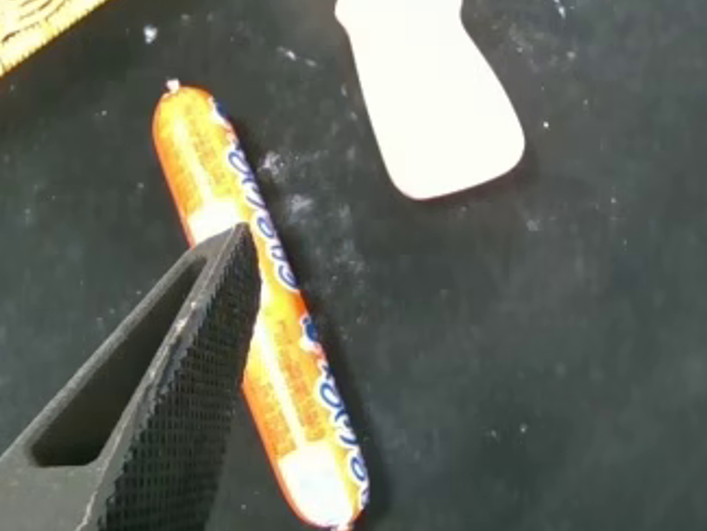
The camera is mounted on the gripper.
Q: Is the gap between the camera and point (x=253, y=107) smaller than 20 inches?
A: yep
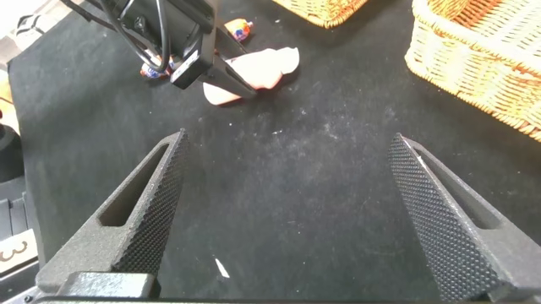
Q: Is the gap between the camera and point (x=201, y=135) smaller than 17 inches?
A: yep
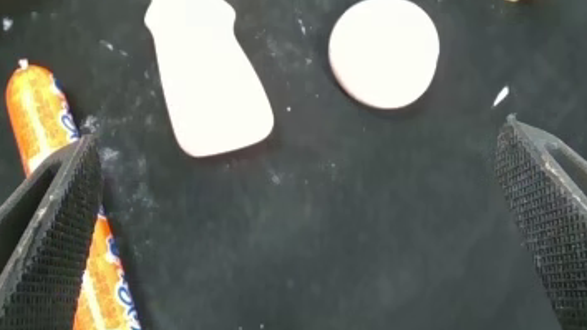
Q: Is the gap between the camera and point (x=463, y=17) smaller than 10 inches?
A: nope
